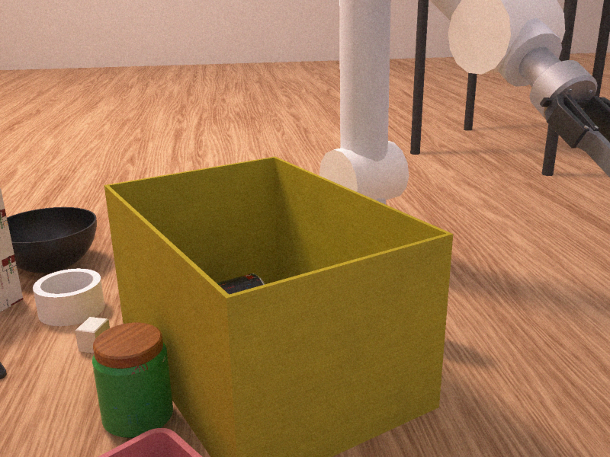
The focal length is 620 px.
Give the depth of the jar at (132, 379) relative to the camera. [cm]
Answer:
65.1
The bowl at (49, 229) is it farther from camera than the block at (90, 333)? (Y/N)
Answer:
Y
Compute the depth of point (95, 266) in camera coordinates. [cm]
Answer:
110.7
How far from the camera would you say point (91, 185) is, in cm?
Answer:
155.9
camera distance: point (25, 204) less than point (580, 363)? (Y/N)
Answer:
N
